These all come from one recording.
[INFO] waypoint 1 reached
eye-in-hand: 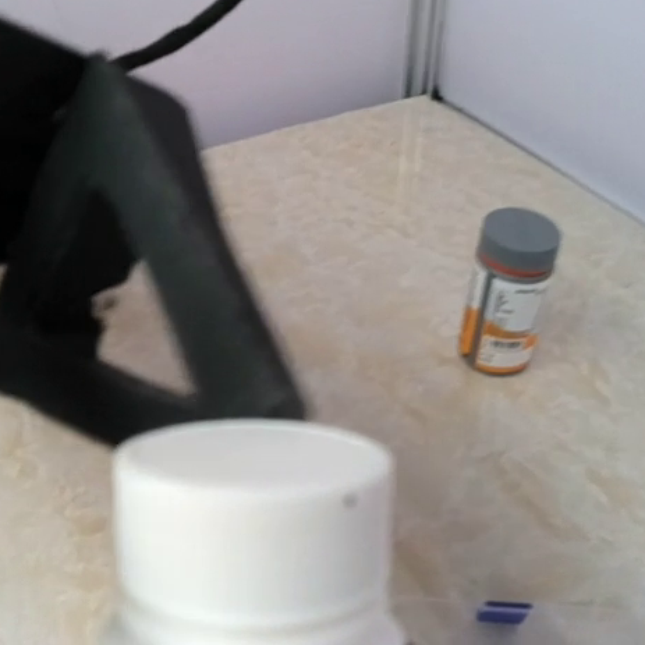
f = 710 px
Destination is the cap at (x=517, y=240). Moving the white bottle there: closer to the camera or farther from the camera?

farther

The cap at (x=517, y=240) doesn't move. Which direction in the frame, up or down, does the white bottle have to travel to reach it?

up

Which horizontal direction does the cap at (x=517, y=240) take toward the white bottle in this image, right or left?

left

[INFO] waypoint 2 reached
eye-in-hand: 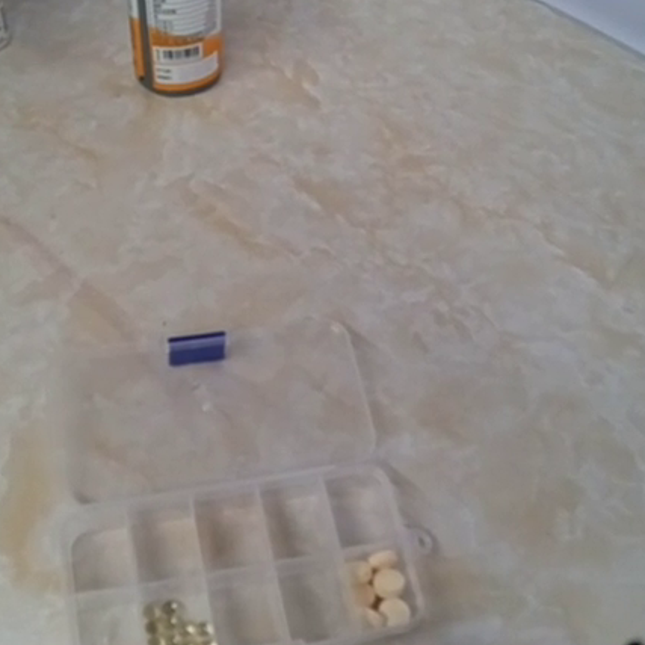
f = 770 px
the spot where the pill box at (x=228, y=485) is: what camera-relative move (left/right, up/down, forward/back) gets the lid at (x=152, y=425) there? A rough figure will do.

3cm right, 2cm down, 1cm back

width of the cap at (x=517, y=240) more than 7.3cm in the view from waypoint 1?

no

